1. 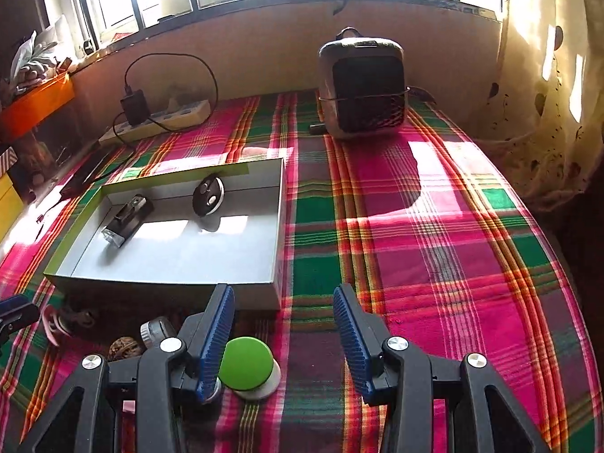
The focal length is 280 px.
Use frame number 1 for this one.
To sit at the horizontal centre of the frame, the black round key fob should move right.
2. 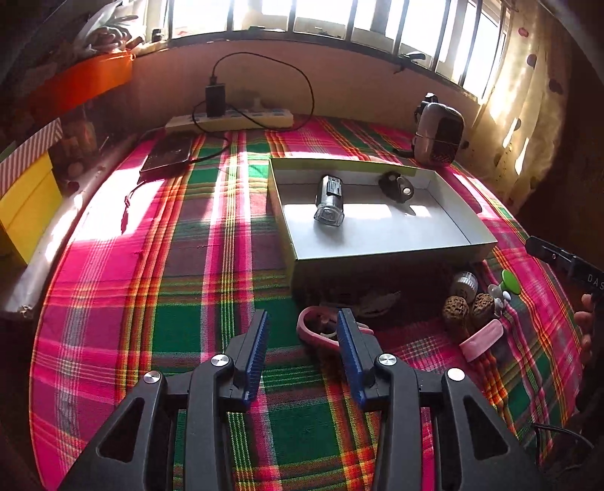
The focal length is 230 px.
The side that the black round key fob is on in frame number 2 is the right.
